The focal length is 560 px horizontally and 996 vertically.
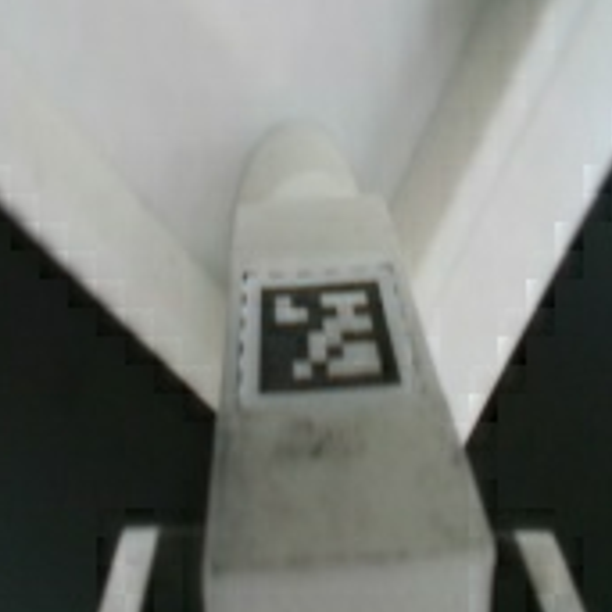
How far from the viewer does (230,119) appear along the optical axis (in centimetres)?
14.2

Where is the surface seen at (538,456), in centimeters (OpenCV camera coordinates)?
(7.3, 2.6, 17.9)

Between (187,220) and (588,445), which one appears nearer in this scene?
(187,220)

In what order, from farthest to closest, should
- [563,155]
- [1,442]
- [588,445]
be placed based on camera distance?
[588,445] > [1,442] > [563,155]

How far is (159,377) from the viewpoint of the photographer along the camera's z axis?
0.522 ft

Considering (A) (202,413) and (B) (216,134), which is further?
(A) (202,413)

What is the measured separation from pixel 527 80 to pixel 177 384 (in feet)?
0.33

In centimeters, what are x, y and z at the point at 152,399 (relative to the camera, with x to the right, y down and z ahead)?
(-4.4, 1.5, 16.1)

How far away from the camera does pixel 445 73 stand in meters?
0.15

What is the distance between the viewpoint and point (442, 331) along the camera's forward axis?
0.443ft

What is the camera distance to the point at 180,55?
0.14m

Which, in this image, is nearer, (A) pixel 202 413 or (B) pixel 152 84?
(B) pixel 152 84

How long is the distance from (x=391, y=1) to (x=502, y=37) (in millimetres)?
27

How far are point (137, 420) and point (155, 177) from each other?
0.04 metres

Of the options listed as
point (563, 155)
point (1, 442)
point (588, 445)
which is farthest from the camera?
point (588, 445)

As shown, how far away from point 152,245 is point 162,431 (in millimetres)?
39

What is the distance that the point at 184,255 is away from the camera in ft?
0.48

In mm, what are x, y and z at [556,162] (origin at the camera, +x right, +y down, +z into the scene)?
(57, -18, 128)

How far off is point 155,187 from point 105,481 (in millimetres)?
54

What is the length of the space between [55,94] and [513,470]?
0.475ft

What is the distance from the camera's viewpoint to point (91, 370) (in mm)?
156

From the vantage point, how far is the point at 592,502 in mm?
186

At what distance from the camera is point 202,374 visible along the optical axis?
0.13 meters
